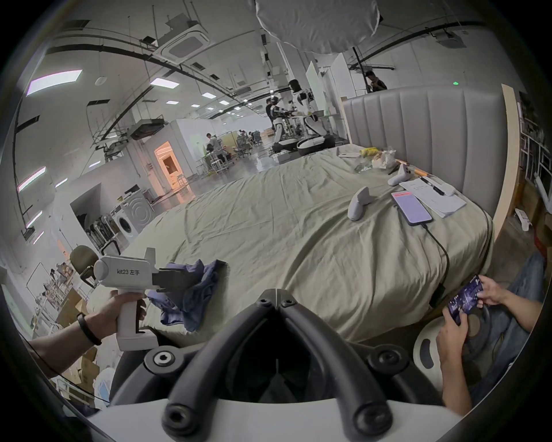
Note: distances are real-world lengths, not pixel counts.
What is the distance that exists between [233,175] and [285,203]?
12.890 ft

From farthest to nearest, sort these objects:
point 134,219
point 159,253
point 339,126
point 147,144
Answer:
point 147,144 > point 339,126 > point 134,219 > point 159,253

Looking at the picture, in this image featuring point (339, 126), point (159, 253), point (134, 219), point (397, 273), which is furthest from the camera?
point (339, 126)

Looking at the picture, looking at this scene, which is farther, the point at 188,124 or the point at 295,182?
the point at 188,124

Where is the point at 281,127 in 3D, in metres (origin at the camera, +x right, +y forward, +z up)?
(0.129, 3.674, 2.359)

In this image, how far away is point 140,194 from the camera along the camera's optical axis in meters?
2.27

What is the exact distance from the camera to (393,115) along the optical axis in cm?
50.6

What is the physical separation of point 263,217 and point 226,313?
0.36 metres

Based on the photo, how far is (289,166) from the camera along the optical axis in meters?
1.08

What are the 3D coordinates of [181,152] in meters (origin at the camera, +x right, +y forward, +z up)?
(-4.187, 6.062, 3.042)

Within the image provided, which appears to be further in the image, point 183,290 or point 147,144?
point 147,144

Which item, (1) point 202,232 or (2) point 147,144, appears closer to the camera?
(1) point 202,232

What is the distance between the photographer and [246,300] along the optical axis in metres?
0.32

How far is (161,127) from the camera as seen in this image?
17.686 ft

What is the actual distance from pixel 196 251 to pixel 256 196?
388 mm

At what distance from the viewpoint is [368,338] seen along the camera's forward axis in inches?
8.86

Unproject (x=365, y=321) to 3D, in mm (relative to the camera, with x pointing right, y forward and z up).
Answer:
(157, 222, -175)

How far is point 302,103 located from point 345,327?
10.072 ft

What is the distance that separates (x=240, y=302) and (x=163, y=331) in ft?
0.78

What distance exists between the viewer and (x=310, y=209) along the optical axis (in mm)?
533

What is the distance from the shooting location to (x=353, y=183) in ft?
1.90

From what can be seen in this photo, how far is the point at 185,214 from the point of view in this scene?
3.219 ft

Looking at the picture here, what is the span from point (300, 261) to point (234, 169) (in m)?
4.96
